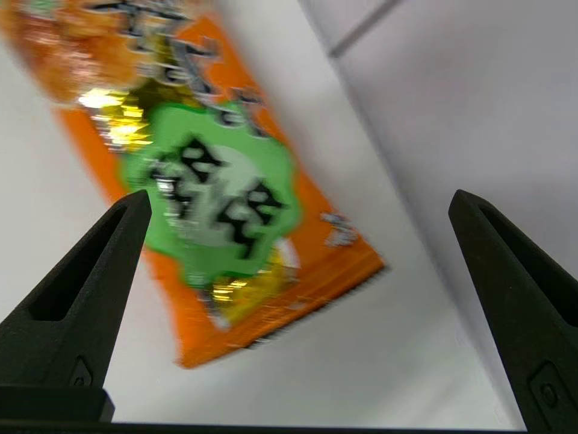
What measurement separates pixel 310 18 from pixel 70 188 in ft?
0.715

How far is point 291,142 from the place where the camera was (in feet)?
0.997

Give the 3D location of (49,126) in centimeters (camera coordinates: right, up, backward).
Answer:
(-14.6, 5.5, -22.7)

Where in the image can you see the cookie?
(214, 199)

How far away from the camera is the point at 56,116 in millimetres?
229

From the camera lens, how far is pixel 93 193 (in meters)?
0.235

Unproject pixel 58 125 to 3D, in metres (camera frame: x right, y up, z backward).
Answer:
(-0.142, 0.056, -0.229)

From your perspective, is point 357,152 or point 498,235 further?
point 357,152

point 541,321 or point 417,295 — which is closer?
point 541,321

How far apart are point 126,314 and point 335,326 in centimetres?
15.3

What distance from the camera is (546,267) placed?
9.7cm

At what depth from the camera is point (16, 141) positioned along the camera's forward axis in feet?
0.718

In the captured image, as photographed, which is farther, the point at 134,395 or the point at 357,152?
the point at 357,152

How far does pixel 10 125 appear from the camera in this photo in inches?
8.59

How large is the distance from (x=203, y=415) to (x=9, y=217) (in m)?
0.171

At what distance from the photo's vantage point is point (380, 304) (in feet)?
1.055

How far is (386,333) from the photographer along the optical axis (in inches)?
12.64

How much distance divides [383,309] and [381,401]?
0.072m
